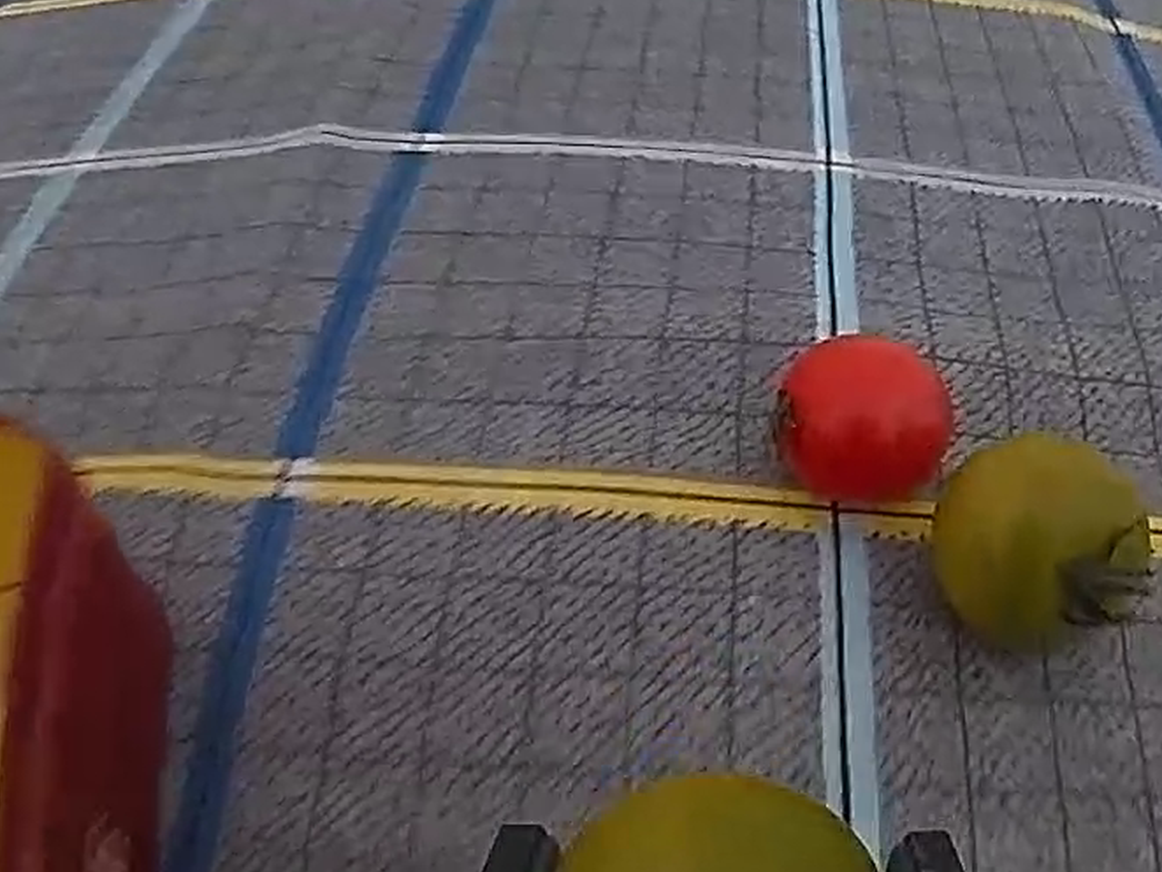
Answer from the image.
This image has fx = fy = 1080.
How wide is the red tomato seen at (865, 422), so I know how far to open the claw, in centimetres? Around 3.1 centimetres across.
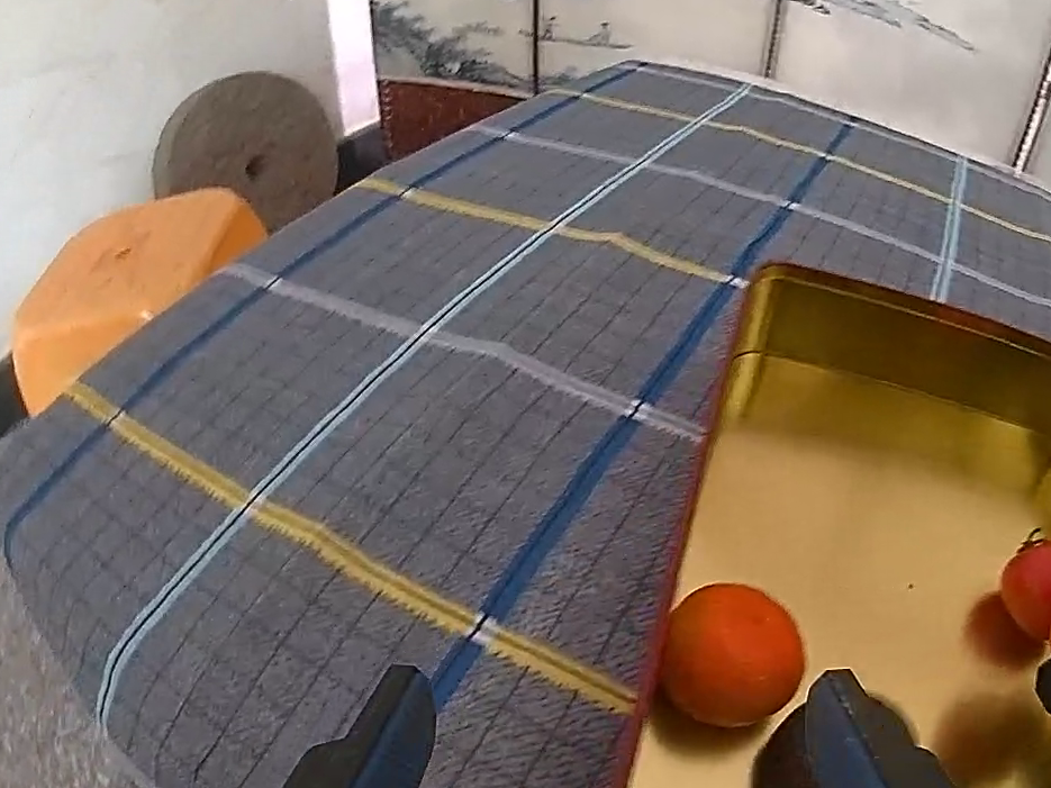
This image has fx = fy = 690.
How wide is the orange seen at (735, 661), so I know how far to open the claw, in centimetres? Around 3.8 centimetres across.
